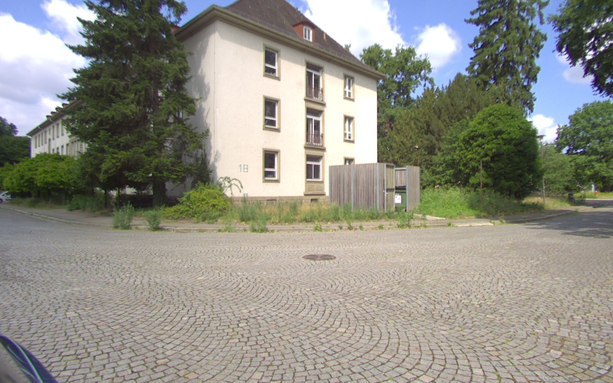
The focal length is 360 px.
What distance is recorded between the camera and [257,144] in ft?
79.4

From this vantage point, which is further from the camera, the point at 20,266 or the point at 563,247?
the point at 563,247

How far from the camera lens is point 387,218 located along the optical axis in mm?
16690

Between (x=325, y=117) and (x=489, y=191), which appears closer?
(x=489, y=191)

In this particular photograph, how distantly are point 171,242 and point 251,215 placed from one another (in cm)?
604

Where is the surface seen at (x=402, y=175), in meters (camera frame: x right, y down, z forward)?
(5.65, -0.89, 21.17)

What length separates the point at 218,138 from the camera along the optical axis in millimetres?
22189

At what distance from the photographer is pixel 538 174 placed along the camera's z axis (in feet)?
77.1

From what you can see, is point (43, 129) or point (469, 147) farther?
point (43, 129)

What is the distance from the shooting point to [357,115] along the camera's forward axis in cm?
3175

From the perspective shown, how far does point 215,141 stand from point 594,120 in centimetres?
7113

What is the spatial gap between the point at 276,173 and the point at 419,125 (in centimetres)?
1633

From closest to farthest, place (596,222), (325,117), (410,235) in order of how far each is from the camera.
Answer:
(410,235) → (596,222) → (325,117)

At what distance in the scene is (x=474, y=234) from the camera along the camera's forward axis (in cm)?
1196

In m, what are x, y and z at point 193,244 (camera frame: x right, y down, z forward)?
(-3.15, 1.43, 10.24)

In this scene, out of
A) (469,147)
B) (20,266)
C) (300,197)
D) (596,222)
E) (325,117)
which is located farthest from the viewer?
(325,117)

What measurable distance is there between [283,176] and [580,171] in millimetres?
63542

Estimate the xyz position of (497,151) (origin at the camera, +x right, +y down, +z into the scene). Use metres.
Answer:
(12.08, -2.43, 22.47)

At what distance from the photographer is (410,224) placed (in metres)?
15.0

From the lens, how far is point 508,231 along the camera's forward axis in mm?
12720

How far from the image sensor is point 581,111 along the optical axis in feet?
225

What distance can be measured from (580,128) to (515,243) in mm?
71921

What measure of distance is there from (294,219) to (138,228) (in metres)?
6.74
